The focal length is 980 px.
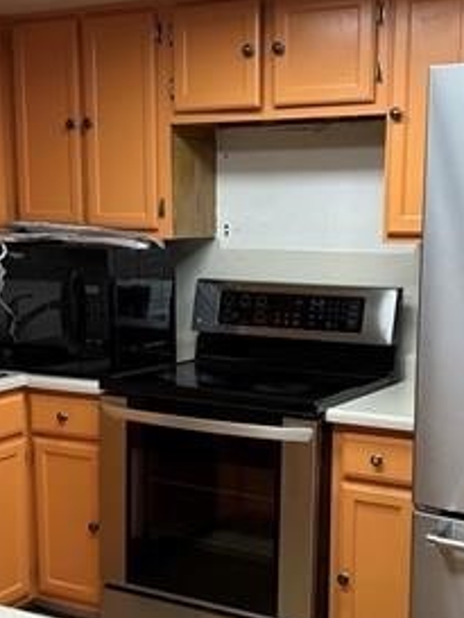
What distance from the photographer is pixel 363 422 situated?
8.78 feet

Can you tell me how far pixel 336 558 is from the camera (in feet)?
9.10

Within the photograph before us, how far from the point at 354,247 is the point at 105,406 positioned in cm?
100

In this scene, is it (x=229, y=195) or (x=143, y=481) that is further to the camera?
(x=229, y=195)

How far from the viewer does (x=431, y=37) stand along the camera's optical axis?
2870 millimetres

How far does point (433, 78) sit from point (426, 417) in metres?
0.80

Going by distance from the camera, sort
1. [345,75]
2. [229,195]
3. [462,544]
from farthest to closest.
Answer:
[229,195] → [345,75] → [462,544]

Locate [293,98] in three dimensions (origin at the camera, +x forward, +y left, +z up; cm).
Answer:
(308, -19, 64)

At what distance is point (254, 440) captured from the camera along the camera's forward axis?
2.80m

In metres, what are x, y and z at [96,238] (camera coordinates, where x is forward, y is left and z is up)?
(3.31, 0.45, 0.23)

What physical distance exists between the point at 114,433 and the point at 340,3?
1451 mm

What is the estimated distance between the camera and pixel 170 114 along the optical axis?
10.9ft

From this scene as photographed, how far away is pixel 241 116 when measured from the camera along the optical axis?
10.5 ft

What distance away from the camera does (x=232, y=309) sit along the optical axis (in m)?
3.43

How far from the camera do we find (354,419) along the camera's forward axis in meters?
2.69

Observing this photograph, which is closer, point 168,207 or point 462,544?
point 462,544

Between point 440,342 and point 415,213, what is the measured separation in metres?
0.69

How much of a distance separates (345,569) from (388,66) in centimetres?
146

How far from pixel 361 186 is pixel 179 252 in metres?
0.73

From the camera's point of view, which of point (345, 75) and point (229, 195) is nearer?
point (345, 75)

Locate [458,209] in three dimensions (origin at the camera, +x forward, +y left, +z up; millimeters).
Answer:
(2329, -526, 228)

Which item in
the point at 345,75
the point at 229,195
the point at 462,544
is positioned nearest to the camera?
the point at 462,544

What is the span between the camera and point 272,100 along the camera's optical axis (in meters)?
3.12
